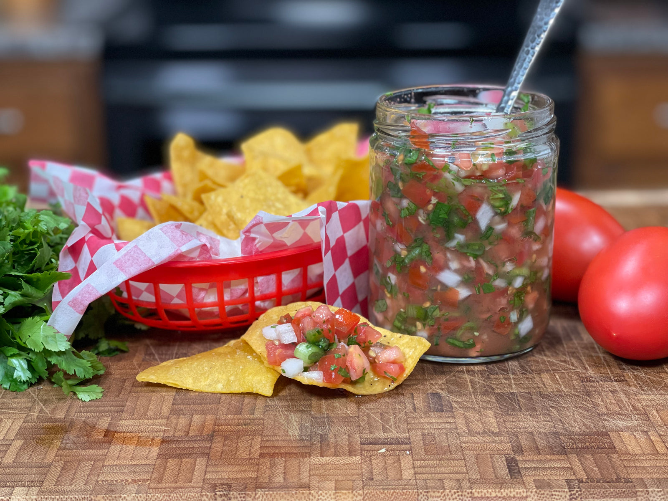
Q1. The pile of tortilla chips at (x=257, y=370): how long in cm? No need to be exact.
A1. Approx. 13 cm

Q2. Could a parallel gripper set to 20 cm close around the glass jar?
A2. Yep

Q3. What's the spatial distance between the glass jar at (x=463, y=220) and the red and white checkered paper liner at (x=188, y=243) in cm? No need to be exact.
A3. Approx. 12 cm

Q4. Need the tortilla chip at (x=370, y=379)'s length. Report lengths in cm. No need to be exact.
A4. Approx. 8 cm

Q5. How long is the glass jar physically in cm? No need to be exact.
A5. Approx. 12 cm

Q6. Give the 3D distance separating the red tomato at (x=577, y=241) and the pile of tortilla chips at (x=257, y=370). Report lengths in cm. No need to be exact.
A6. Approx. 18 cm

